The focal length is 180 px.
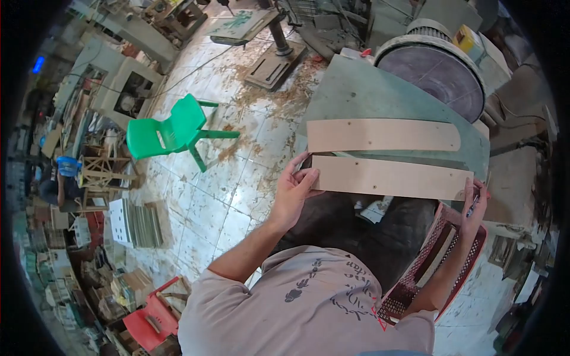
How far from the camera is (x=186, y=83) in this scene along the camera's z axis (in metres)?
1.24

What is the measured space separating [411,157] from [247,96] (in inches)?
41.87

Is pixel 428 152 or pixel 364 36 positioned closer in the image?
pixel 428 152

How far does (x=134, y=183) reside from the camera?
1.31 m

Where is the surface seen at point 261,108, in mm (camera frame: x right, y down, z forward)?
(-153, -455, 1054)

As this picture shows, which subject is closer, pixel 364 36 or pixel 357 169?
pixel 357 169

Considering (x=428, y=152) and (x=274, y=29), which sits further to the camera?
(x=274, y=29)

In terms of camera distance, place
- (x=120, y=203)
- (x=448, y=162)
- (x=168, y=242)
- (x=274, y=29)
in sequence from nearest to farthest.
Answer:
1. (x=448, y=162)
2. (x=274, y=29)
3. (x=120, y=203)
4. (x=168, y=242)

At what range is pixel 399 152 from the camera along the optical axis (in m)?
0.32

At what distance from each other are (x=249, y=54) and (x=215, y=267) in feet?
4.56

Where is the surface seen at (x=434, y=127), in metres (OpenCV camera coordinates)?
(0.334, -0.122, 0.296)

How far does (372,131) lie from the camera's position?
33.0cm

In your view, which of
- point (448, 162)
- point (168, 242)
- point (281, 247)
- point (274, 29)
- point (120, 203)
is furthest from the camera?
point (168, 242)

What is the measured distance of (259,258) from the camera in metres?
0.34

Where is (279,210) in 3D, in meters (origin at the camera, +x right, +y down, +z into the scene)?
(-0.012, 0.050, 0.323)

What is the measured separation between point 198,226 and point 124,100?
122.7 cm

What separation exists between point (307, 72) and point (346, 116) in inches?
34.24

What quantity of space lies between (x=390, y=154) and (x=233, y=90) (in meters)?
1.15

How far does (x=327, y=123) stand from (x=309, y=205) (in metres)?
0.23

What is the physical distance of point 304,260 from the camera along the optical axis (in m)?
0.38

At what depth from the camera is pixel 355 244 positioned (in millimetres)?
416

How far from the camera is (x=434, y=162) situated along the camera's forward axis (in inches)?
11.78

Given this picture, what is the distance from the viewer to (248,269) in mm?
340
